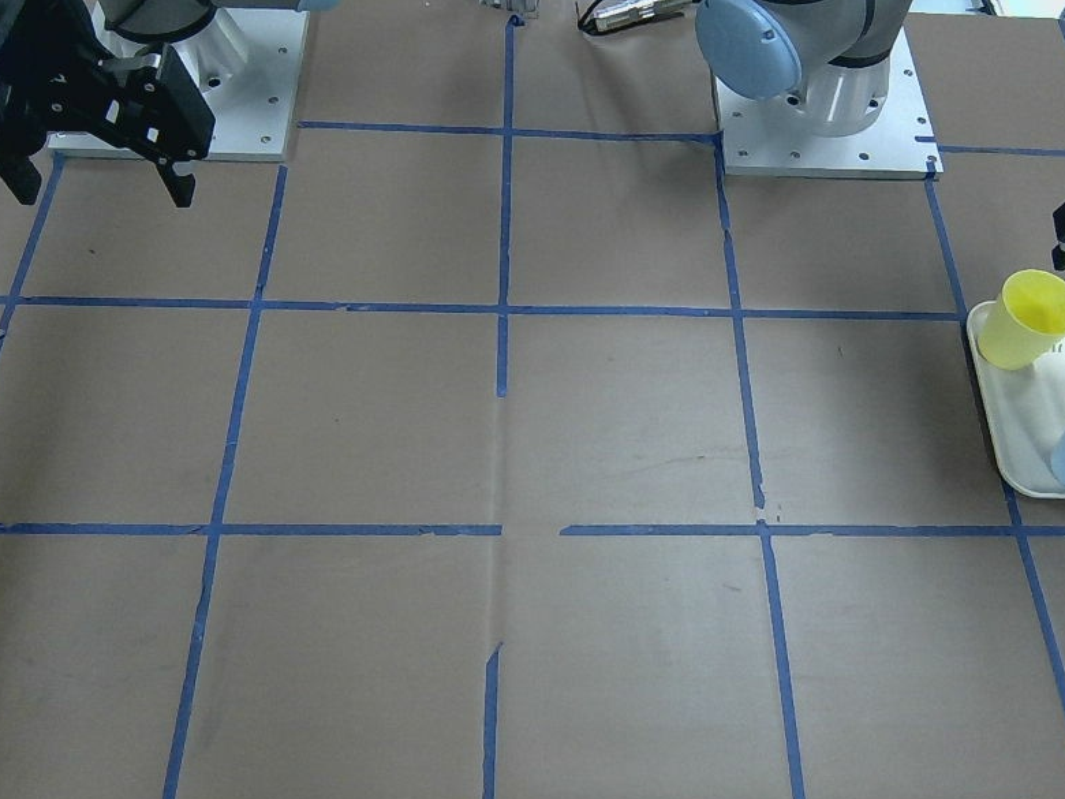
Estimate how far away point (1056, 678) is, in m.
0.81
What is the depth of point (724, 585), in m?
0.84
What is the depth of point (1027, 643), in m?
0.82
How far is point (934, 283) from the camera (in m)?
1.02
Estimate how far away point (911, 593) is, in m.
0.84
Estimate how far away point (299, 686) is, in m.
0.78
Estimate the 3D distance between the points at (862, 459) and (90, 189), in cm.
85.3
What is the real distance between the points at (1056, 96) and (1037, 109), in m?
0.03
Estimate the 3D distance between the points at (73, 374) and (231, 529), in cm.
23.4
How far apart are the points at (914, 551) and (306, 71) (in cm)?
85.1
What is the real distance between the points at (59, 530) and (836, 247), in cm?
81.0
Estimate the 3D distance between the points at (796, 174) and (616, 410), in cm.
37.7
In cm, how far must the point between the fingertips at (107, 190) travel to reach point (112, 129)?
8.1
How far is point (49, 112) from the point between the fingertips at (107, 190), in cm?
8.7
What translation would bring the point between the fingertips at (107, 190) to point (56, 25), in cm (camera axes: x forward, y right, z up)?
-12.5, 3.8, 5.1
